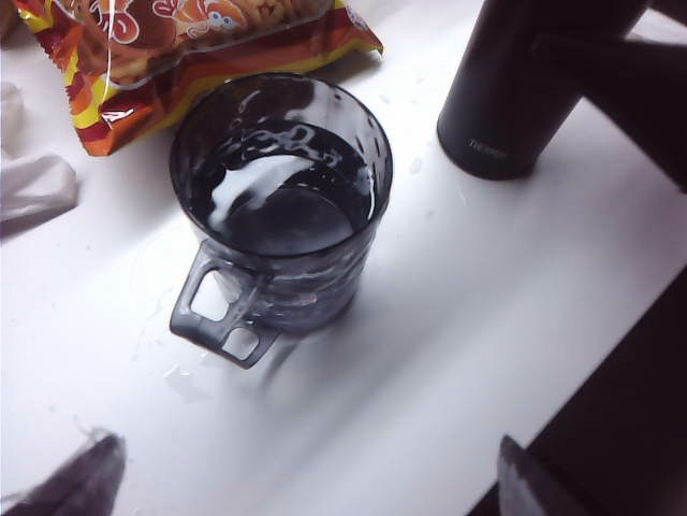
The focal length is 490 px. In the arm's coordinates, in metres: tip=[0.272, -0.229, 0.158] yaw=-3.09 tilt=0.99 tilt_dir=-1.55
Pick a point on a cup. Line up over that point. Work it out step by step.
Cup: at (282, 169)
Going straight down, the gripper lands at: (313, 487)
Offset right in the picture ≈ -0.019 m
Offset up in the picture ≈ 0.119 m
Picture right, in the arm's axes = (cos(yaw), sin(yaw)) = (cos(-3.09), sin(-3.09)) = (-0.999, -0.052)
Picture up, in the arm's axes = (-sin(yaw), cos(yaw)) = (0.052, -0.999)
Move = offset right × picture right + offset up × picture up = -0.019 × (-0.999, -0.052) + 0.119 × (0.052, -0.999) = (0.025, -0.118) m
Goal = tip + move = (0.272, -0.229) + (0.025, -0.118) = (0.297, -0.347) m
Length of the move = √(0.025² + (-0.118)²) = 0.121 m
Lined up already (within 0.02 m)? 0.121 ≥ 0.02, so no
